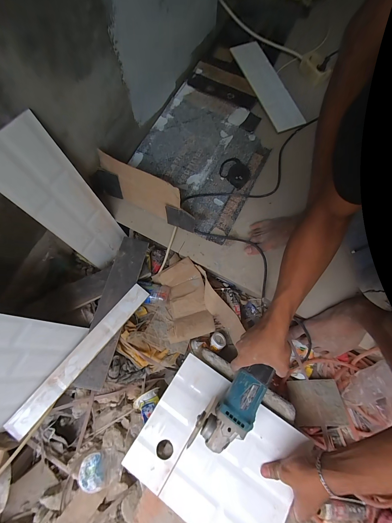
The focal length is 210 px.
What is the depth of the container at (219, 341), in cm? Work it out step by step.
Edge pixels: (217, 331), (217, 351)
Actual size ≈ 5.4 cm
Apparent size = 351 - 331 = 20 px
Depth = focal length · actual size / apparent size = 210 · 5.4 / 20 = 56.7 cm
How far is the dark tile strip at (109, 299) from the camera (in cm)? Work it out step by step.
Edge pixels: (134, 238), (85, 388)
Actual size ≈ 42.4 cm
Apparent size = √((134 - 85)² + (388 - 238)²) = 158 px
Depth = focal length · actual size / apparent size = 210 · 42.4 / 158 = 56.4 cm
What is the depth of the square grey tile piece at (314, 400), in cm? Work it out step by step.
Edge pixels: (290, 401), (343, 401)
Actual size ≈ 13.3 cm
Apparent size = 343 - 290 = 53 px
Depth = focal length · actual size / apparent size = 210 · 13.3 / 53 = 52.7 cm
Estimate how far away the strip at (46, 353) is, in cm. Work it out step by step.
Edge pixels: (137, 284), (6, 431)
Actual size ≈ 47.5 cm
Apparent size = √((137 - 6)² + (431 - 284)²) = 197 px
Depth = focal length · actual size / apparent size = 210 · 47.5 / 197 = 50.6 cm
